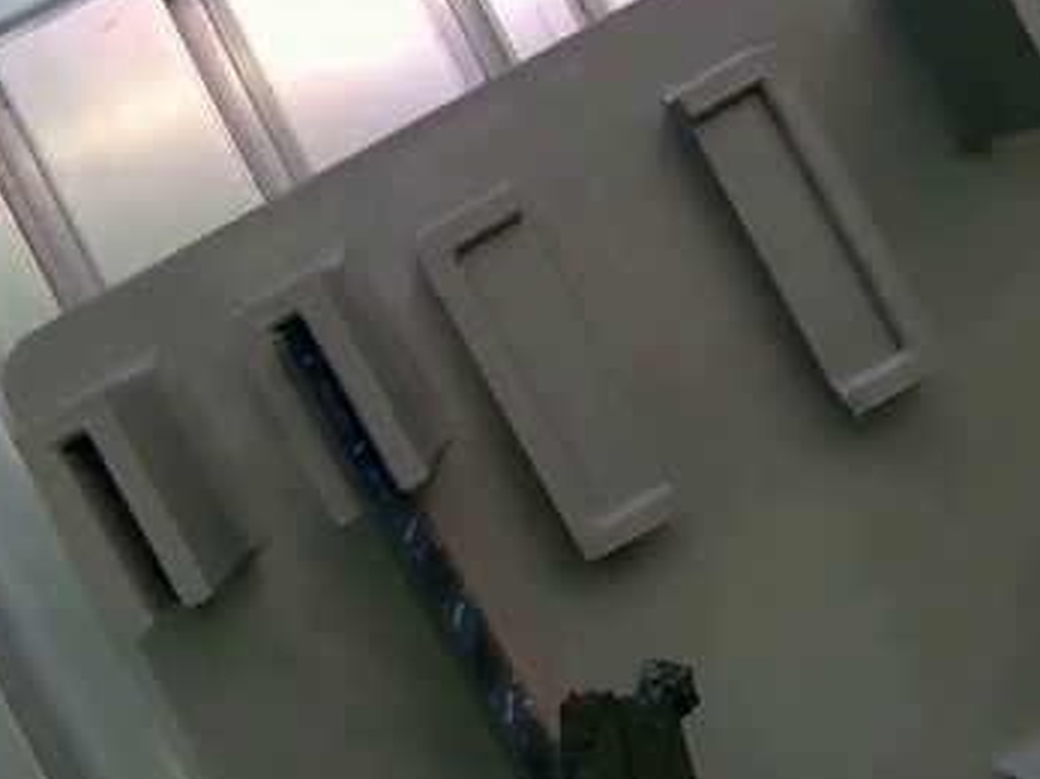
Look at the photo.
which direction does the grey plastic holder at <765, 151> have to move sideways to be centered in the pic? left
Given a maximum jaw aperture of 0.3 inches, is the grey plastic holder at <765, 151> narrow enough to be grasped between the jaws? no
